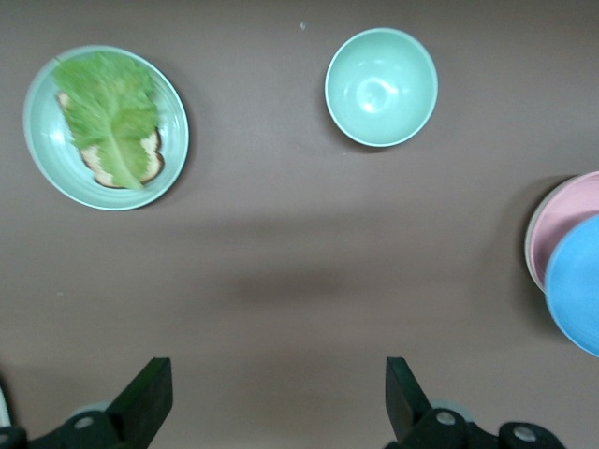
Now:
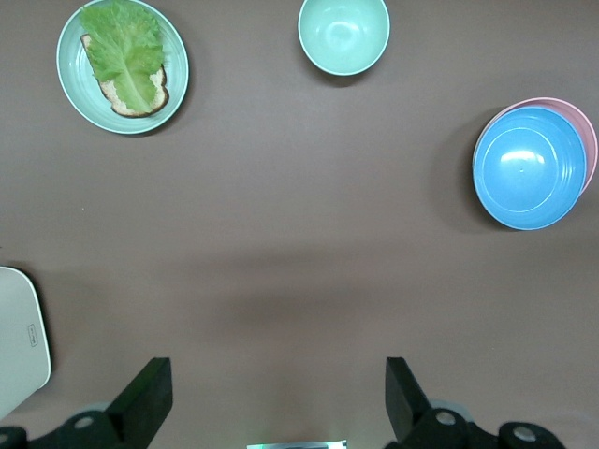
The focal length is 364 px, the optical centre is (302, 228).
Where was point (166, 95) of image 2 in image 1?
[160, 163]
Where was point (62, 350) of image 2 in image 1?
out of view
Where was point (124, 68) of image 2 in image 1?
[109, 135]
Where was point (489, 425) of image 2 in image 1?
on the gripper
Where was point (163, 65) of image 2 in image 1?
[157, 127]
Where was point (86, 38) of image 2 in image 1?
[63, 96]
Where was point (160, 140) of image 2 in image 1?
[154, 214]
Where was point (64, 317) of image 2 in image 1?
[37, 417]
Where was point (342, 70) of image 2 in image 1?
[375, 140]
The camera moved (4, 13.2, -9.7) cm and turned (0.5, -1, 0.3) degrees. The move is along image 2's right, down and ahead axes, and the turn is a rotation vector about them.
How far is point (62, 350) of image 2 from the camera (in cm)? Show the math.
In image 1: out of view, so can't triangulate
Estimated depth ≈ 65.7 cm
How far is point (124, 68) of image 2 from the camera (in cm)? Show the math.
In image 1: (109, 135)
Lens distortion: small
With the camera's turn undone = (109, 135) rotated by (-0.5, 1, -0.3) degrees = (117, 140)
Parallax in y = 140 - 68 = 72 px
Pixels from centre = 140 - 228 = -88 px
Depth = (focal length * move down - pixels from centre * move ahead) / parallax = (364 * 13.2 - (-88) * (-9.7)) / 72 = (4804.8 - 853.6) / 72 = 3951.2 / 72 = 54.9 cm
